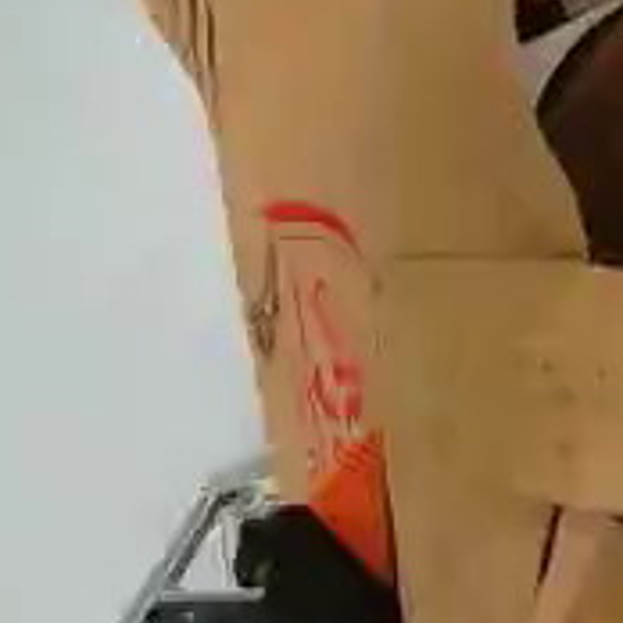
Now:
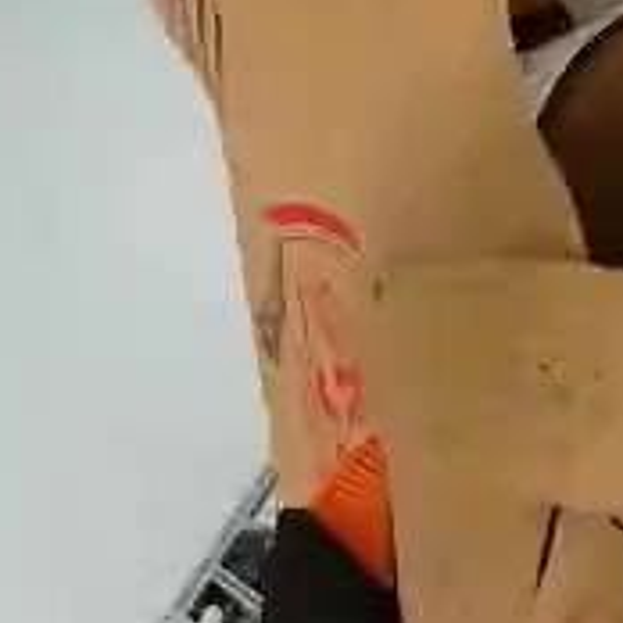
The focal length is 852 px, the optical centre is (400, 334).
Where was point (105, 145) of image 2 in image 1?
out of view
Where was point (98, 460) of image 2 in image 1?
[11, 503]
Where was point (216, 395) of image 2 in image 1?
[139, 414]
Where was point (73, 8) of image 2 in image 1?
out of view
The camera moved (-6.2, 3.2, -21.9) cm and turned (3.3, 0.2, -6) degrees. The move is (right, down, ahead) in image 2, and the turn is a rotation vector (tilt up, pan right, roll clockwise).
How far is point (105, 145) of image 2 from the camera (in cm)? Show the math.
Match in image 1: out of view, so can't triangulate
Depth by eye ≈ 118.0 cm
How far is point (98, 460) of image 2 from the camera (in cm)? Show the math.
Match in image 1: (11, 503)
Lens distortion: small
Without the rotation = (11, 503) rotated by (-3.3, -0.2, 6) degrees = (-16, 512)
Shift in x = -16 − 98 = -114 px
Pixels from centre = -16 − 400 = -416 px
Depth = (focal length × move right − pixels from centre × move ahead) / shift = (852 × (-6.2) − (-416) × (-21.9)) / (-114) = (-5282.4 − 9110.4) / (-114) = -14392.8 / (-114) = 126.3 cm
